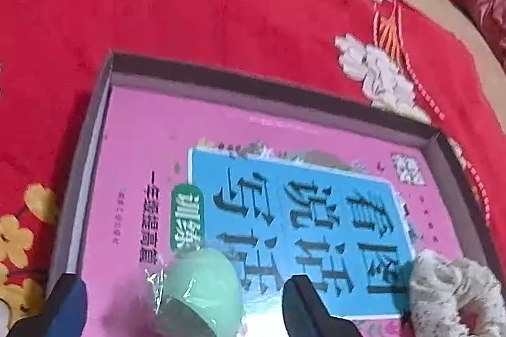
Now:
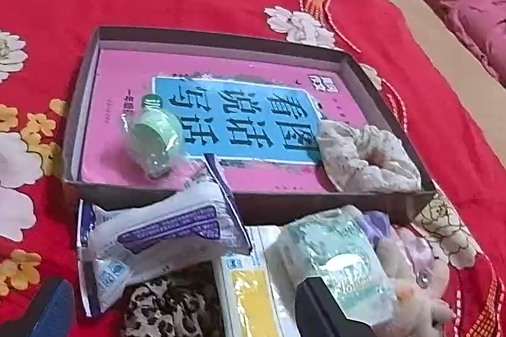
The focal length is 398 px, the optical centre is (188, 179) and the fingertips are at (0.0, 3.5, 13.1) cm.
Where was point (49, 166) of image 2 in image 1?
[21, 324]
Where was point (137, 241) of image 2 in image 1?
out of view
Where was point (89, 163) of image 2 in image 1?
[85, 334]
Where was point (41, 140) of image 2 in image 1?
[8, 277]
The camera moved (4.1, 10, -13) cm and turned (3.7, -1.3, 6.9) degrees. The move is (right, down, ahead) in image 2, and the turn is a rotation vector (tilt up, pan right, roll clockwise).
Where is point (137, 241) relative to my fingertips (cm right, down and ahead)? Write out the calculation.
Match in image 1: out of view, so can't triangulate
Depth by eye ≈ 21.4 cm
Right of the camera = (x - centre x) · depth / focal length = (137 - 188) · 21.4 / 398 = -2.7 cm
Down from the camera = (y - centre y) · depth / focal length = (241 - 179) · 21.4 / 398 = 3.3 cm
Offset = (right, down, depth) - fingertips = (-2.7, 3.3, 21.4) - (0.0, 3.5, 13.1) = (-2.7, -0.2, 8.3) cm
Between the fingers? no
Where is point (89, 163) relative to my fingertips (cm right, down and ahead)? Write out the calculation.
Match in image 1: (85, 334)
Lens distortion: significant, but it mostly cancels in the depth
Without the rotation = (85, 334) rotated by (-3.7, 1.3, -6.9) degrees = (113, 375)
Disparity in y = 375 - 163 = 212 px
Pixels from centre = 375 - 179 = 196 px
Depth = (focal length · move down - pixels from centre · move ahead) / disparity = (398 · 10 - 196 · (-13)) / 212 = (3980 - (-2548)) / 212 = 6528 / 212 = 30.8 cm
Right of the camera ≈ -7.8 cm
Down from the camera ≈ -1.3 cm
Offset = (right, down, depth) - fingertips = (-7.8, -1.3, 30.8) - (0.0, 3.5, 13.1) = (-7.8, -4.8, 17.7) cm
Between the fingers? no
